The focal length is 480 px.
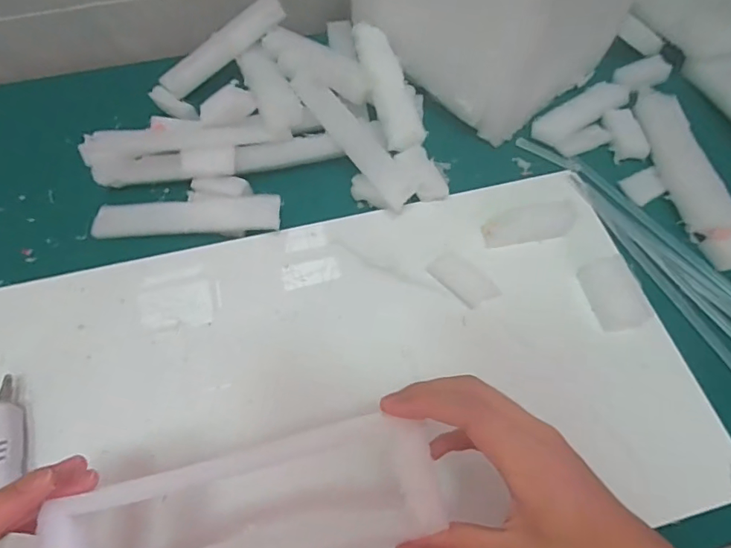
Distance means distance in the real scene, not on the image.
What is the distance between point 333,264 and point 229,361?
11.8 centimetres

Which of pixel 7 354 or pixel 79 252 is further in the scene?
pixel 79 252

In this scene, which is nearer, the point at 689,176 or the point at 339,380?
the point at 339,380

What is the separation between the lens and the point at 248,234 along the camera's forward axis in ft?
1.429

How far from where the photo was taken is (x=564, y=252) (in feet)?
1.379

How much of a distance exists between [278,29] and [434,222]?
0.871ft

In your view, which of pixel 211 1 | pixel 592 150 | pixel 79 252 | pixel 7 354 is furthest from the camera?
pixel 211 1

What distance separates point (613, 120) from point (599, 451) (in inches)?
13.34

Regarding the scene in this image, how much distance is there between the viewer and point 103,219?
0.439 m

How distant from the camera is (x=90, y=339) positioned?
0.380 meters

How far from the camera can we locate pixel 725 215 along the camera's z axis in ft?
1.417

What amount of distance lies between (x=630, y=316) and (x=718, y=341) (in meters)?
0.078

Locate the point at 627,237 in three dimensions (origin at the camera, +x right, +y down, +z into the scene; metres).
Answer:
(0.237, -0.033, 0.436)

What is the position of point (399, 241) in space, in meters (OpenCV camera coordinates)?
(0.030, -0.029, 0.429)

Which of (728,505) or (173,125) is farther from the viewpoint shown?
(173,125)

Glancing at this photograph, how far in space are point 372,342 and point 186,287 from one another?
0.542 feet

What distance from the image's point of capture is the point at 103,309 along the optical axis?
392mm

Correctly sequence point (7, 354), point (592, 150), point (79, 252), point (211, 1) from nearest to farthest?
point (7, 354) → point (79, 252) → point (592, 150) → point (211, 1)

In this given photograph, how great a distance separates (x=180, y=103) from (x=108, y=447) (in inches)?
13.25

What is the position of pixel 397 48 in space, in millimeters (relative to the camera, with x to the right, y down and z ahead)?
(33, -231, 494)

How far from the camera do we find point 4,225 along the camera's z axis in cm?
44.2

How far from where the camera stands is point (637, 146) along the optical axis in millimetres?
485

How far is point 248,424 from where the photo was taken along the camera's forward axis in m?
0.355
